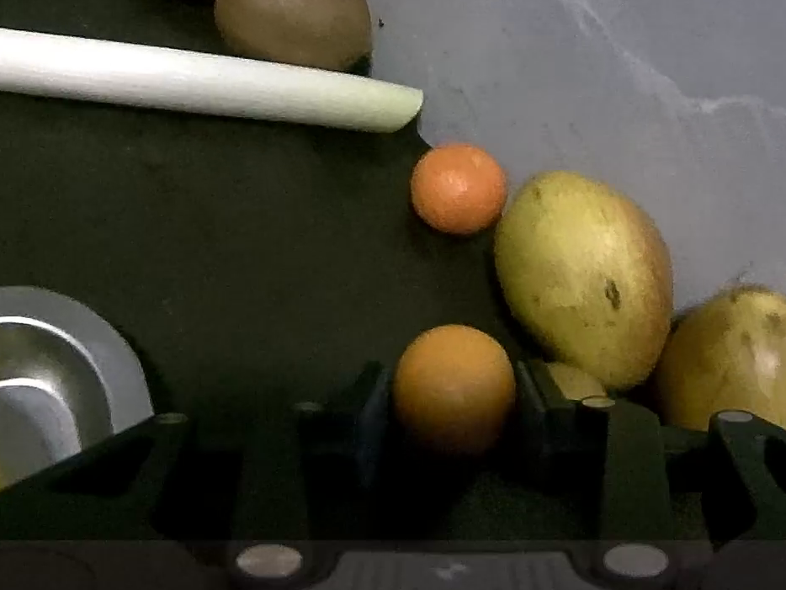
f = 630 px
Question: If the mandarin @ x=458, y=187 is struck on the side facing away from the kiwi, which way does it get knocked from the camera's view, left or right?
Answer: Left.

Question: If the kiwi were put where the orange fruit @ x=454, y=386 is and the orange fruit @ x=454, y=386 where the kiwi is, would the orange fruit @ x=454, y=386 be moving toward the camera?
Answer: No.

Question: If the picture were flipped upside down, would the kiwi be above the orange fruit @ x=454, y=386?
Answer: No.

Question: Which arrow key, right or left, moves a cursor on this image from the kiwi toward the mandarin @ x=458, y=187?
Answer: Right.

